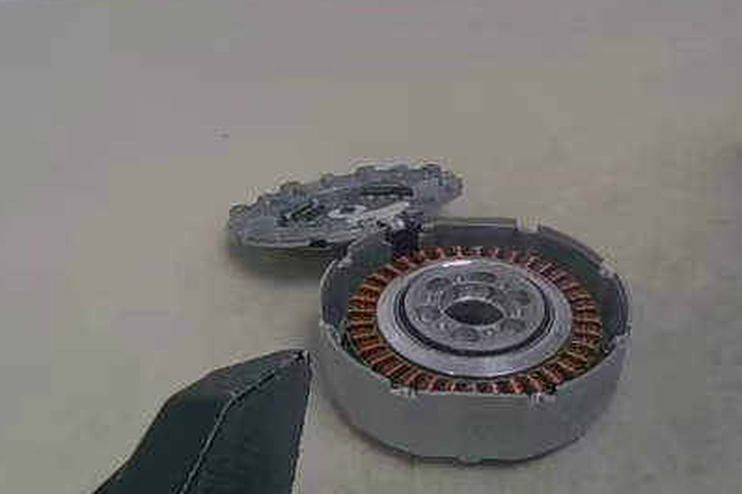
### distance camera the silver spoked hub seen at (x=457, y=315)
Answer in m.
0.226 meters

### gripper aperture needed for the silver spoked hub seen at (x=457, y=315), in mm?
58 millimeters

